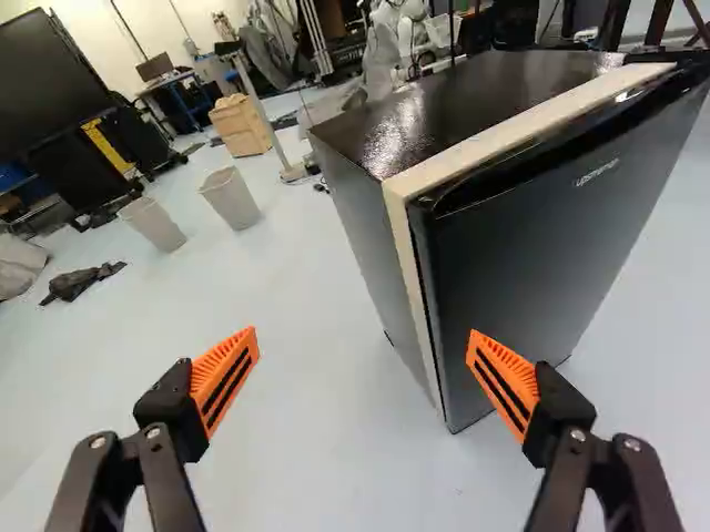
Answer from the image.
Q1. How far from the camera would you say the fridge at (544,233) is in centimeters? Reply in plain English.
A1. 34 centimeters.

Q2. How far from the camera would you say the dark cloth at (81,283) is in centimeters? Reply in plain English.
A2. 201 centimeters.

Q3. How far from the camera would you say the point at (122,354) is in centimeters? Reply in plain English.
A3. 137 centimeters.

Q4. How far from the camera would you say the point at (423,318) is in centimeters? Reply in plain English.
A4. 42 centimeters.

